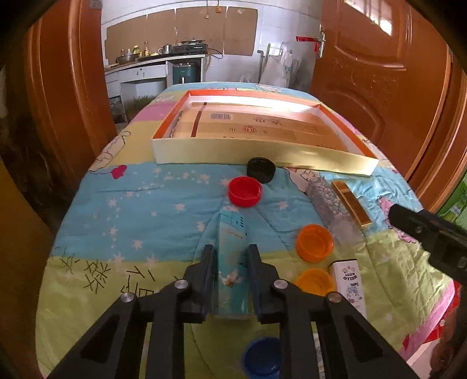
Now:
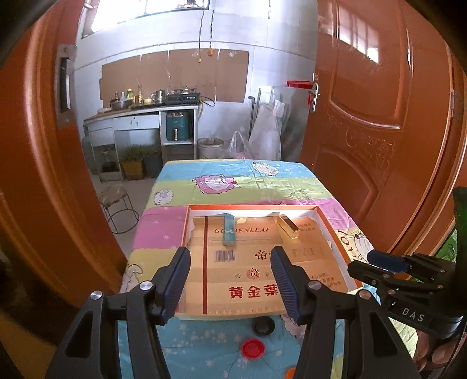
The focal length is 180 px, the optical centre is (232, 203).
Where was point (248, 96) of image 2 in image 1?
[257, 50]
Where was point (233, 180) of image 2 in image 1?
[236, 89]
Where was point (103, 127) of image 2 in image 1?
[109, 81]
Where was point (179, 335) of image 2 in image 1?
[149, 178]
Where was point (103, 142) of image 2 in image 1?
[110, 95]
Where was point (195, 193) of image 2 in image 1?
hidden
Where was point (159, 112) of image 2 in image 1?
[166, 62]
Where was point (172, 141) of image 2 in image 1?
hidden
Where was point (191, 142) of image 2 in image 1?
hidden
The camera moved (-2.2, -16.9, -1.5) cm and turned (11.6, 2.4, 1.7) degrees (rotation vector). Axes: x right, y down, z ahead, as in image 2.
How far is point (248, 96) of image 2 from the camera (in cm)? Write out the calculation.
In image 1: (257, 50)
Lens distortion: too large to triangulate
Depth ≈ 179.9 cm
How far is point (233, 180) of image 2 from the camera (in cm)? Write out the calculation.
In image 1: (236, 89)
Lens distortion: too large to triangulate
Depth ≈ 52.8 cm
